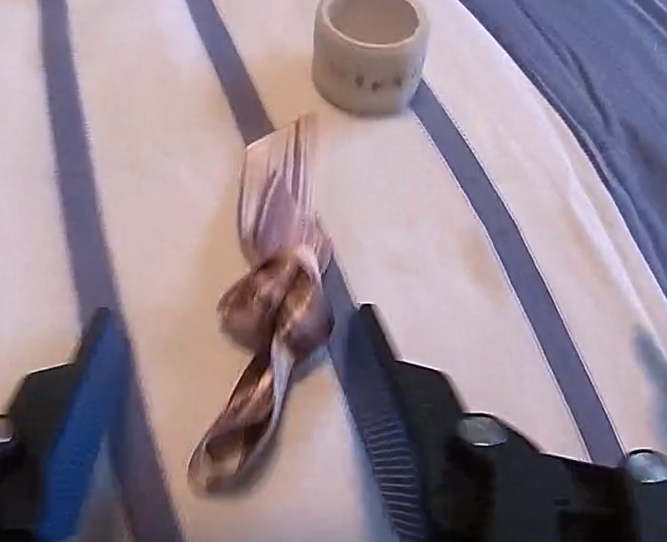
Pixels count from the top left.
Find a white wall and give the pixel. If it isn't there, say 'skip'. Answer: skip
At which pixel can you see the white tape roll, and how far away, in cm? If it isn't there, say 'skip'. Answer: (368,48), 15 centimeters
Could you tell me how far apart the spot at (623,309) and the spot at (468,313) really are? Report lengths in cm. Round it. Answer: 5 centimeters
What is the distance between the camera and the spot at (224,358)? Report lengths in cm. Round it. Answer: 13 centimeters
